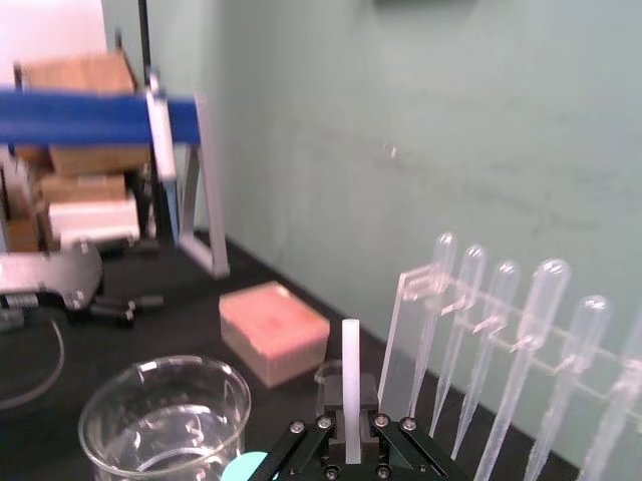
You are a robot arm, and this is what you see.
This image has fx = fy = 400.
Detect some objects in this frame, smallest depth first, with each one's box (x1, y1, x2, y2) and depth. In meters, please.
- plastic pipette: [524, 296, 611, 481]; 0.188 m
- plastic pipette: [474, 260, 570, 481]; 0.198 m
- plastic pipette: [451, 261, 520, 459]; 0.224 m
- plastic pipette: [429, 245, 486, 437]; 0.243 m
- plastic pipette: [409, 232, 456, 417]; 0.258 m
- clear acrylic rack: [379, 233, 642, 481]; 0.276 m
- glass beaker: [78, 356, 251, 481]; 0.281 m
- pink box: [220, 282, 330, 387]; 0.427 m
- white blue pipette: [145, 70, 179, 245]; 0.532 m
- cardboard box: [33, 174, 126, 203]; 1.505 m
- cardboard box: [19, 51, 150, 175]; 1.532 m

